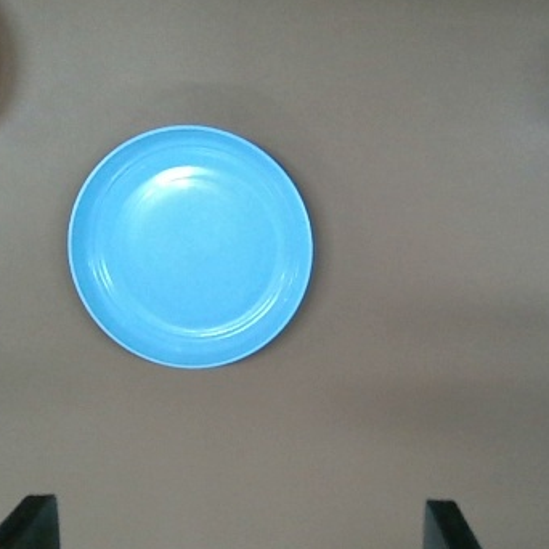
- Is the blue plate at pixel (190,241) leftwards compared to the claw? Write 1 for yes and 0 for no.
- 1
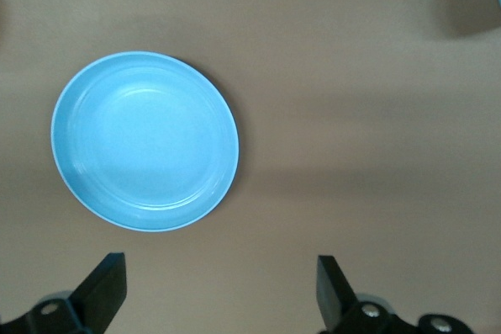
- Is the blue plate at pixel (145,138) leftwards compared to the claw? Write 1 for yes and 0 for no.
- 1
